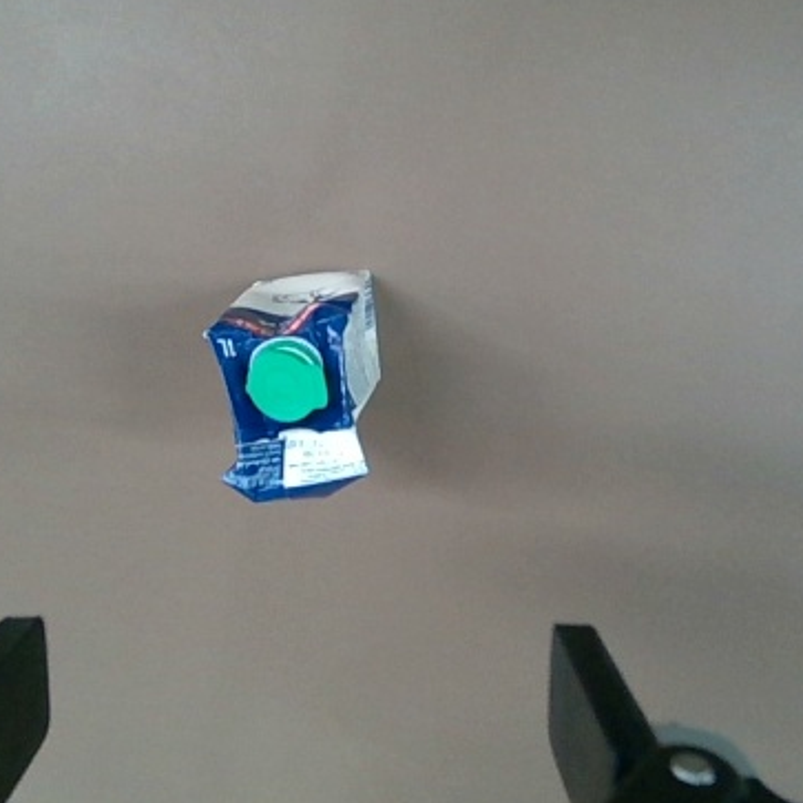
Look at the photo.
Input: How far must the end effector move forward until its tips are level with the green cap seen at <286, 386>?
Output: 18.6 cm.
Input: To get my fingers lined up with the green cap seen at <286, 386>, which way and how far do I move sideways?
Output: 1.9 cm to the left.
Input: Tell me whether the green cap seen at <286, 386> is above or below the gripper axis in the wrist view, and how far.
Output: 1.7 cm up.
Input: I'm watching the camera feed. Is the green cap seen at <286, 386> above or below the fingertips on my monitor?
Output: Above.
